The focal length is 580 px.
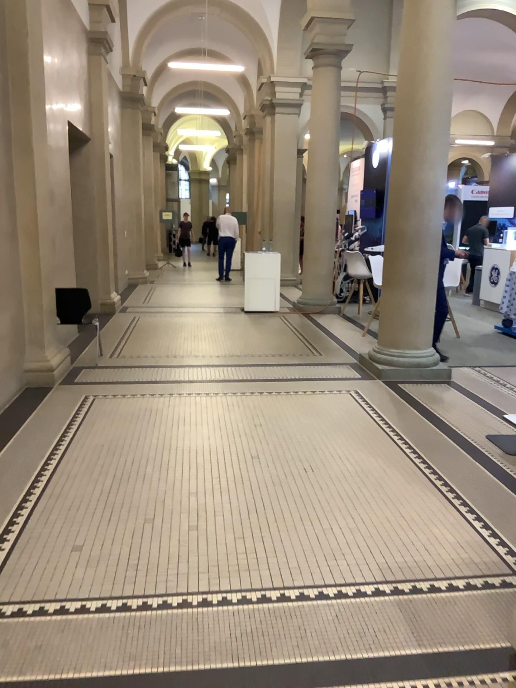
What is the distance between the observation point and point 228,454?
12.3ft

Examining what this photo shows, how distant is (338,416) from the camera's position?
4.49 meters

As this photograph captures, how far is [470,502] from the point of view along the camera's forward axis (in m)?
3.14

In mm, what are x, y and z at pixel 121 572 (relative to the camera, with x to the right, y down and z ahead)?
(-587, 1019, 2484)

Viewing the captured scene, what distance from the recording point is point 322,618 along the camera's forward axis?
223cm

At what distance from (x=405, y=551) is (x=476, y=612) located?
46 cm

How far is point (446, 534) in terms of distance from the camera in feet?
9.27

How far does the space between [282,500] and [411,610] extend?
1004 mm

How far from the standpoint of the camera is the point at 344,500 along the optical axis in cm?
315

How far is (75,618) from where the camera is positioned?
2.20 meters

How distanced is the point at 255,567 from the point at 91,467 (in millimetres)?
1396

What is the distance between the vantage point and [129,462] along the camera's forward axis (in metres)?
3.58

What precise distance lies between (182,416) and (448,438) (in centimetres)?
197

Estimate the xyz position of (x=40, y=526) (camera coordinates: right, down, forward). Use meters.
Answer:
(-1.07, 0.94, 2.83)

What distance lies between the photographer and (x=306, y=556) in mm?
2629

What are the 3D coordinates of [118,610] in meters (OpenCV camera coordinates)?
(-0.54, 1.07, 2.25)
